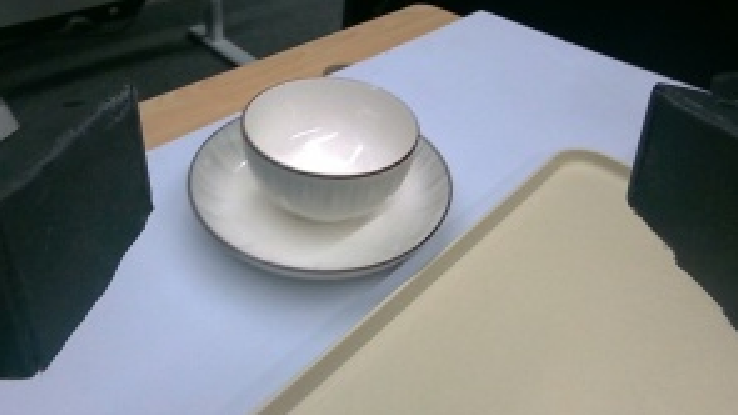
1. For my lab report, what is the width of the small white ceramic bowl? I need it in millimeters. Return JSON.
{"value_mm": 109}
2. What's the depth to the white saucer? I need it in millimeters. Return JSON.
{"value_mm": 346}
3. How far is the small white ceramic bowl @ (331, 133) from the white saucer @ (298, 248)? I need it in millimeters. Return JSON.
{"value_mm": 88}
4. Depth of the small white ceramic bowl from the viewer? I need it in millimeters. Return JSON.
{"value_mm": 391}
